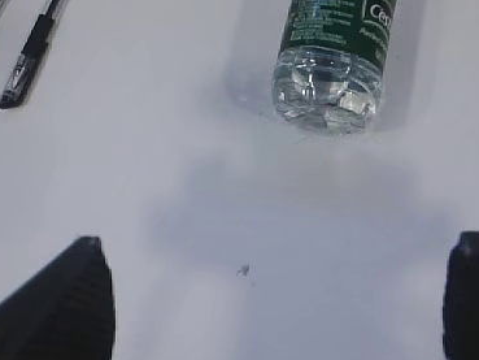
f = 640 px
<question>If this photo were rotated 180 degrees, would the bottle at (336, 34) end up right of centre?</question>
<answer>no</answer>
<question>Which way does the bottle at (336, 34) travel if it's shoved outward, away from the photo's middle, right or left?</question>
<answer>right</answer>
